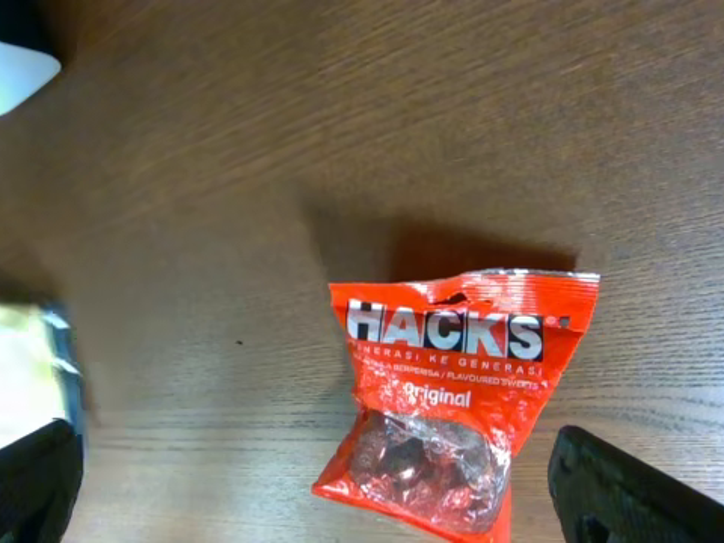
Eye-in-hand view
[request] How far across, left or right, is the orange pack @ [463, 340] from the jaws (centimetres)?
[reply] Estimate: 6.3 centimetres to the right.
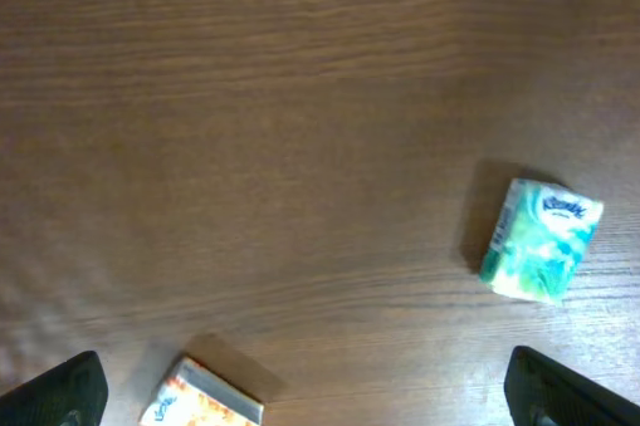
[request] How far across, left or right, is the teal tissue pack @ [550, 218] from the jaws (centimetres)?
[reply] Estimate: 15.1 centimetres to the right.
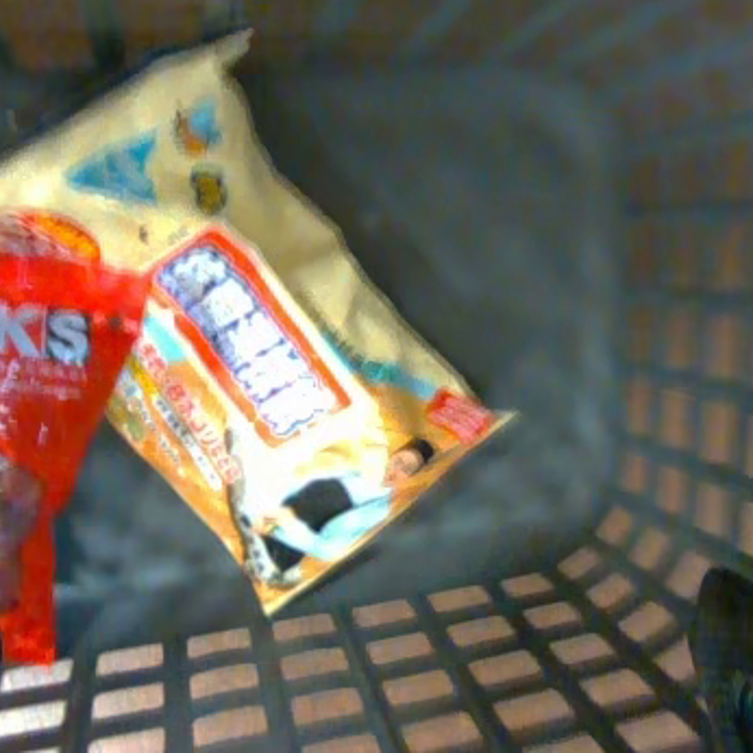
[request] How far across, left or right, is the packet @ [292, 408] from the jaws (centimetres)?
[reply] Estimate: 2.1 centimetres to the left.
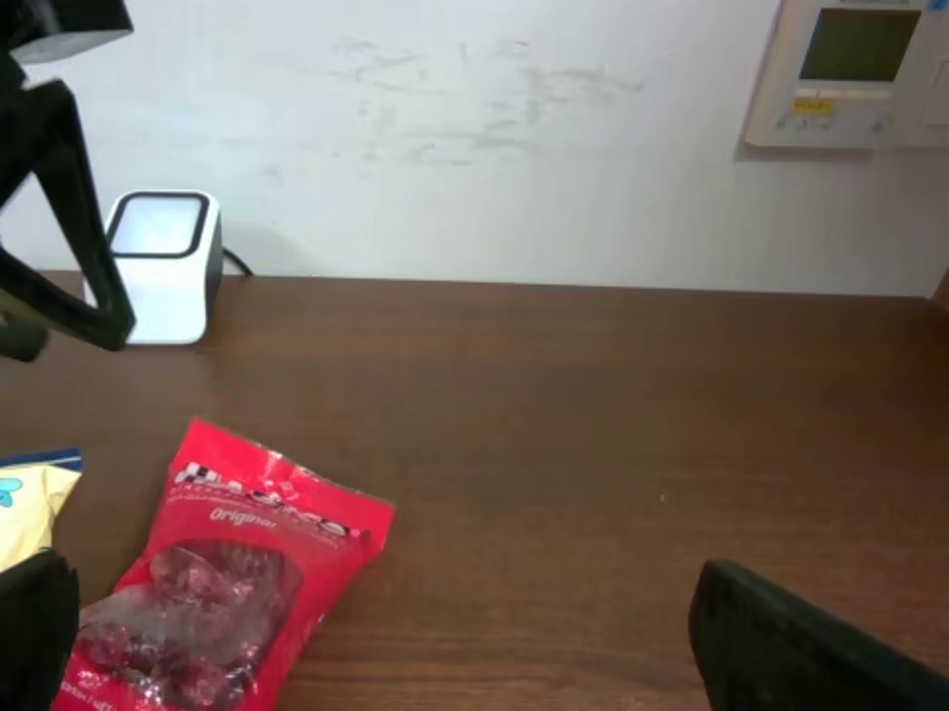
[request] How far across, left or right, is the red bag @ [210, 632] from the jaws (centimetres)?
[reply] Estimate: 7.4 centimetres to the left.
